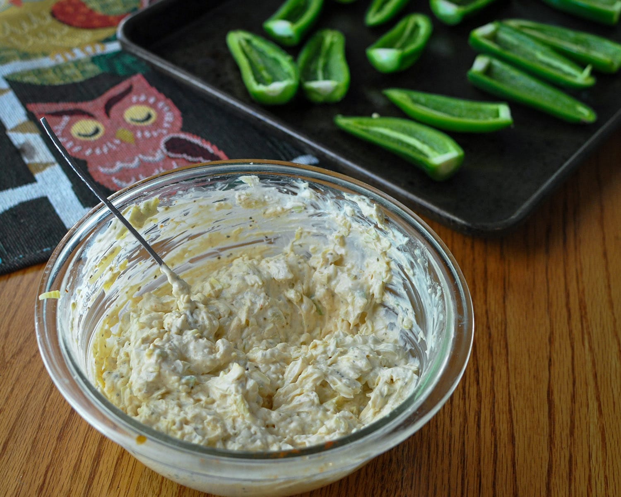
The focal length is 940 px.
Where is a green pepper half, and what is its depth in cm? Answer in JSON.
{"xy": [527, 90], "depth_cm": 59.7}
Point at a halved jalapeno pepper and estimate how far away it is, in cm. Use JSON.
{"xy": [451, 110], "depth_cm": 58.0}
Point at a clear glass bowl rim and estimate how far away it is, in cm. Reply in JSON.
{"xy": [202, 451], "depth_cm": 35.8}
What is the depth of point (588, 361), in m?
0.466
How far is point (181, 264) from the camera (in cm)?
45.9
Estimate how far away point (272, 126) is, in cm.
54.3
